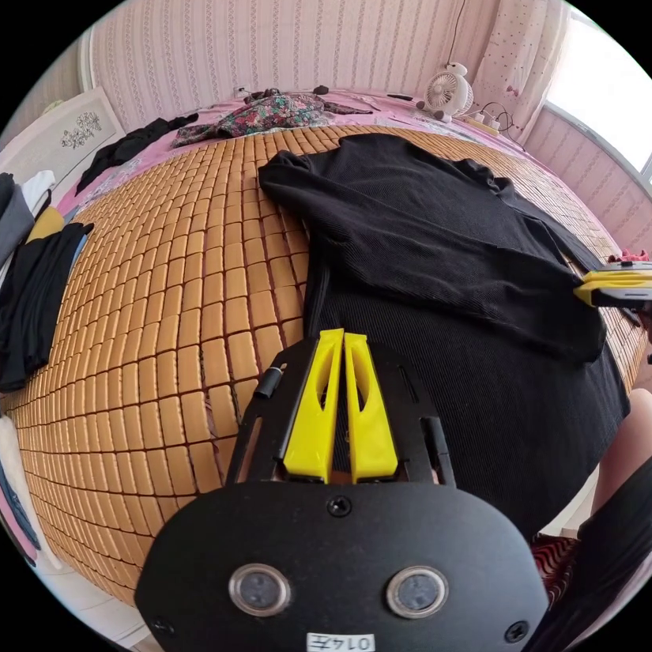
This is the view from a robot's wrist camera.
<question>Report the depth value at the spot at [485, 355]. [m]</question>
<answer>It's about 0.182 metres away.</answer>
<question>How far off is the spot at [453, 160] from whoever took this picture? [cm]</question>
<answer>Maybe 41.5 centimetres.</answer>
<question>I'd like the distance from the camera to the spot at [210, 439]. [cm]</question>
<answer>Approximately 15.5 centimetres.</answer>
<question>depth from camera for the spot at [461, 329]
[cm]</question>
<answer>19.5 centimetres, roughly.</answer>
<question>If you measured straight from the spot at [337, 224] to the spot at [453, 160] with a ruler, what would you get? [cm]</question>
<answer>That's roughly 47.1 centimetres.</answer>
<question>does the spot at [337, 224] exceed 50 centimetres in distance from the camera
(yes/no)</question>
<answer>No.</answer>
